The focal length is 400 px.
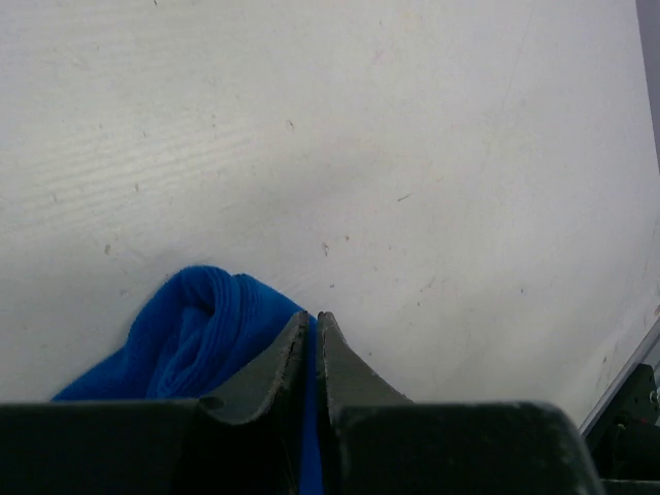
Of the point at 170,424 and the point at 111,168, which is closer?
the point at 170,424

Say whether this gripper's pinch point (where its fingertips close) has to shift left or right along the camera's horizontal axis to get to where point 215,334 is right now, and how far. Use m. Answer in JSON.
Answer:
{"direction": "left", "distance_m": 0.033}

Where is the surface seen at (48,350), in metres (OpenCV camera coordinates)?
(-0.106, 0.037, 0.147)

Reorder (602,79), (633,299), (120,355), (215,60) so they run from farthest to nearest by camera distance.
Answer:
(633,299) > (602,79) > (215,60) > (120,355)

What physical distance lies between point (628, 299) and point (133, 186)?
0.481 m

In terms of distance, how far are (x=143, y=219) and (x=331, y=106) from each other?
0.111 meters

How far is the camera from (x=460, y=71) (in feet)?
0.884

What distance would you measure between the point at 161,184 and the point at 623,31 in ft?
1.575

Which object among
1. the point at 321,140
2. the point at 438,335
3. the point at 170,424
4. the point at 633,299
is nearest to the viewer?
the point at 170,424

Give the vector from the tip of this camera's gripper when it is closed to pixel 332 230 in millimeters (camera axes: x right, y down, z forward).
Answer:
(6, -35, 67)

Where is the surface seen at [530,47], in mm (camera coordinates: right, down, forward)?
(154, -161, 315)

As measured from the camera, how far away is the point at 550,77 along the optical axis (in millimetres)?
332

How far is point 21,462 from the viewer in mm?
31

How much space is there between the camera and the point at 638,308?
441 mm

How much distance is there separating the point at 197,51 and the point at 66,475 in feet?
0.598

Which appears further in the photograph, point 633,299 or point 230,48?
point 633,299

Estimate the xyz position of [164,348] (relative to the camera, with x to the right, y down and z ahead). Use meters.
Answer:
(-0.064, 0.036, 0.147)

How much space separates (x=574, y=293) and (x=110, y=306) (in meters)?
0.367

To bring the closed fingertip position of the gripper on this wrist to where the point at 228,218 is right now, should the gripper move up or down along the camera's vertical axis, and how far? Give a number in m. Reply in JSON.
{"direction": "up", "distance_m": 0.039}

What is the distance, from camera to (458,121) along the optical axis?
10.59 inches

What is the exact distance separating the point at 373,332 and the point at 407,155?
108 millimetres

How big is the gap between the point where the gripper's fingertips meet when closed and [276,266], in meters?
0.056

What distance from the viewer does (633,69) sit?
423mm

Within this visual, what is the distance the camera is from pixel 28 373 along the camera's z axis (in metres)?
0.143

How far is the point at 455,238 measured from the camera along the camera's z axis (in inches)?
10.61

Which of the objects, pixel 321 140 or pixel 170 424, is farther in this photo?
pixel 321 140

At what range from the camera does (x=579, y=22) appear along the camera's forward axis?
356 mm
